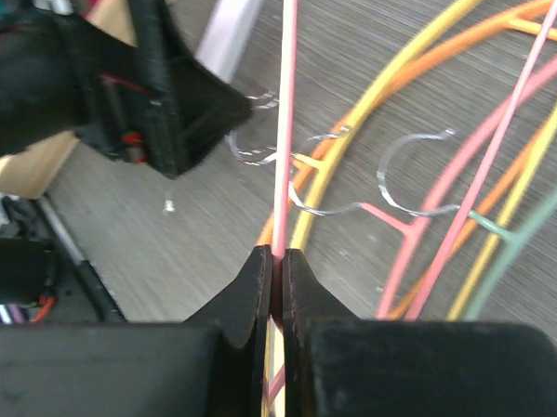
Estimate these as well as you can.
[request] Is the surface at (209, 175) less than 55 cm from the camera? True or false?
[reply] true
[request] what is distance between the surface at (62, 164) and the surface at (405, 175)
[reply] 36.8 cm
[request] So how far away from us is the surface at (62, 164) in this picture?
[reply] 44.2 cm
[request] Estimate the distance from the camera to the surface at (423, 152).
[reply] 26.2 cm
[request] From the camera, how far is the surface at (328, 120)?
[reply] 30.0 cm
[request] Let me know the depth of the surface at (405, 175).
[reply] 26.5 cm
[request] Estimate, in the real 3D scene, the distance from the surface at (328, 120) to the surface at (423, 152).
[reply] 7.5 cm
